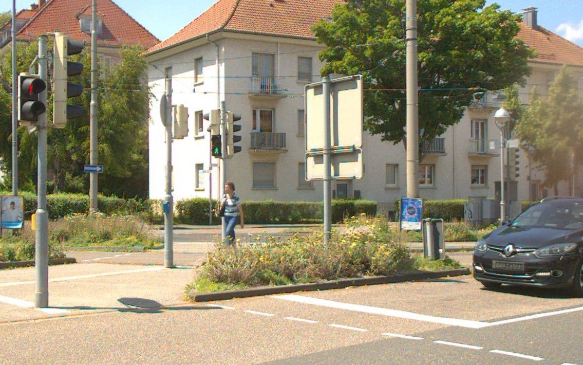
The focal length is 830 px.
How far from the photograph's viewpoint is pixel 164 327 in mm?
9102

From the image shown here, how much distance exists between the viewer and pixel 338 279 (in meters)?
13.5

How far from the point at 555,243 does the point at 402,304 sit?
10.1ft

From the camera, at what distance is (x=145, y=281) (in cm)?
1325

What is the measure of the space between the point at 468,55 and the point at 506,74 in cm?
281

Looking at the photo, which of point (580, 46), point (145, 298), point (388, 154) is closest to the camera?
point (145, 298)

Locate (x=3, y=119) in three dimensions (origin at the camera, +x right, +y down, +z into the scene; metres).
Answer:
(-15.48, -3.26, 43.63)

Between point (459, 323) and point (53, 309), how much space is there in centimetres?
489

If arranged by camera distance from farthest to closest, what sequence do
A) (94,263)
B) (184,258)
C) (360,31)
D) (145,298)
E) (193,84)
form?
(193,84), (360,31), (184,258), (94,263), (145,298)

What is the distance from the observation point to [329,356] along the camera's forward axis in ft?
25.0

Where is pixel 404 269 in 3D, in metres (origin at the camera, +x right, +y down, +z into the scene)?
(2.05, 1.50, 15.29)

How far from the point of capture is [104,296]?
11.3 m

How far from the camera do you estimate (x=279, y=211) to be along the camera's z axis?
4230cm

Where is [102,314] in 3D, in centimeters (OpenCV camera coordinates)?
(-229, 152, 990)

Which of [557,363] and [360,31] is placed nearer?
[557,363]

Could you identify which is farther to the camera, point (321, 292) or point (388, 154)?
point (388, 154)

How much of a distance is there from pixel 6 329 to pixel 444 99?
31762mm

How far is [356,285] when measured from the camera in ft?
44.6

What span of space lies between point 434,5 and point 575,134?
38.7 feet

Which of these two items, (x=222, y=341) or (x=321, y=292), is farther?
(x=321, y=292)

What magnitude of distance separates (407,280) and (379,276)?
63 centimetres

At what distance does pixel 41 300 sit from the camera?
10214 millimetres

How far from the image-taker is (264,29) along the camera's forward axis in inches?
1828
